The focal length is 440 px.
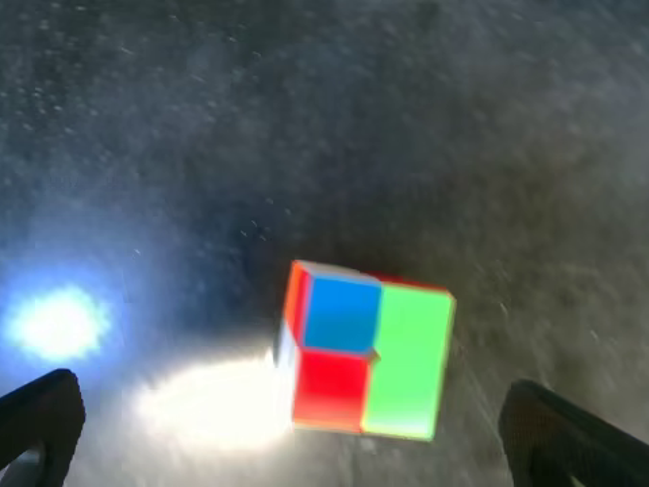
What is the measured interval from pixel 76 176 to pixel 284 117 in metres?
0.09

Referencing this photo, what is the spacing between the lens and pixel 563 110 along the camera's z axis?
8.20 inches

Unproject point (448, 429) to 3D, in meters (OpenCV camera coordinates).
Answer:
(0.055, 0.084, 0.202)

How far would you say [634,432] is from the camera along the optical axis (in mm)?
217

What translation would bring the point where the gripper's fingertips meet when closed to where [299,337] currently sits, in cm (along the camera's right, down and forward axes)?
(-0.1, -0.1, 4.3)

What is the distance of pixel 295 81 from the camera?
0.620 ft

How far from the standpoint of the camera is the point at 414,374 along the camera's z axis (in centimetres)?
14.6

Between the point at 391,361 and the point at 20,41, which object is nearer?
the point at 391,361

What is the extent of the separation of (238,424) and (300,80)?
0.491 ft

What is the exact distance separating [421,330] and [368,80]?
0.362ft

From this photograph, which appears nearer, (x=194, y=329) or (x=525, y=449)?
(x=525, y=449)

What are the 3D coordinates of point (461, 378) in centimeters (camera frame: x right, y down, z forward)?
(6.1, 6.1, 20.3)

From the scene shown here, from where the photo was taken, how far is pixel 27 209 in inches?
6.77

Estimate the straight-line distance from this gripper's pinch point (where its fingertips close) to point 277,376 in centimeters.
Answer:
8.6

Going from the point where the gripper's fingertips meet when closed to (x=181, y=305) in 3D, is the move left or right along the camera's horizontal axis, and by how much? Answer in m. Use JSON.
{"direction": "left", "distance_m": 0.053}

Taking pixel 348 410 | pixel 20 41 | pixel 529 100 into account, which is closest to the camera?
pixel 348 410

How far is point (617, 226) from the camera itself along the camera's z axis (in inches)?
8.42

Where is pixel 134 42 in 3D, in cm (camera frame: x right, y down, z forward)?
(-7.9, -8.3, 17.8)

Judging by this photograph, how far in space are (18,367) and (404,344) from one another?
0.509ft

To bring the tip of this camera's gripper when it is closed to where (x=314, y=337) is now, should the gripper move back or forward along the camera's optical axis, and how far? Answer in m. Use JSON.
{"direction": "forward", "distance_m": 0.042}

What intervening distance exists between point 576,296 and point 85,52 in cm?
24.0

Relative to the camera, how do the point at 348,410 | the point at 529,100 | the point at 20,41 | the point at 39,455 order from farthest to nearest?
the point at 529,100 > the point at 20,41 > the point at 348,410 > the point at 39,455

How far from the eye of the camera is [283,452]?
0.624 feet

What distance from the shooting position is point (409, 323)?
0.479 ft

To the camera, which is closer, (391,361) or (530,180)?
(391,361)

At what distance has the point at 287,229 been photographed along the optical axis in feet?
0.62

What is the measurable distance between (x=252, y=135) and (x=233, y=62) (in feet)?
0.10
